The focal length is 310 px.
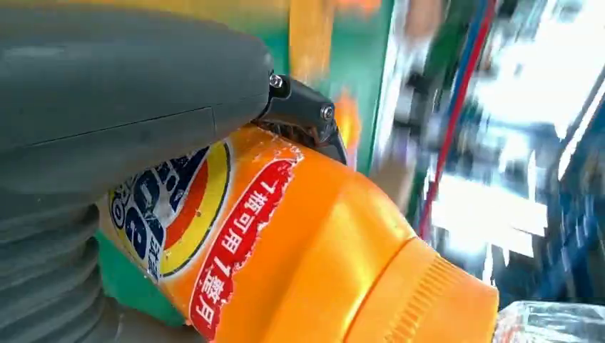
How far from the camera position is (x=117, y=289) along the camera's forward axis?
0.306 m
